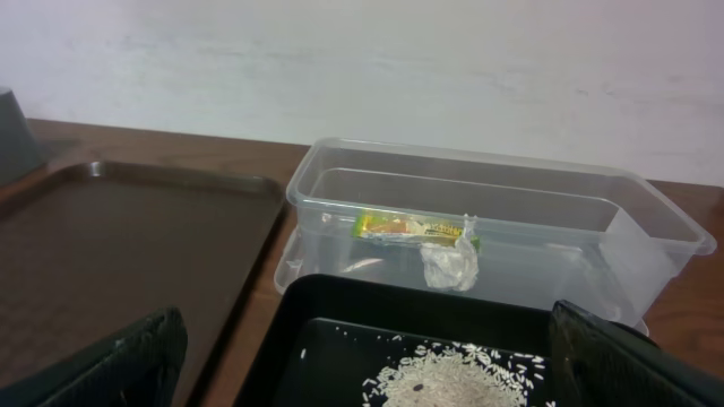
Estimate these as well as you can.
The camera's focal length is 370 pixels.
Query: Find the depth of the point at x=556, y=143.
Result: 56.4cm.
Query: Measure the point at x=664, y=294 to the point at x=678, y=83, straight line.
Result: 33.0cm.
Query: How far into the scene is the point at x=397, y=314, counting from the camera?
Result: 28.6cm.
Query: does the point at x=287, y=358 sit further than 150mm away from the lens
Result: Yes.
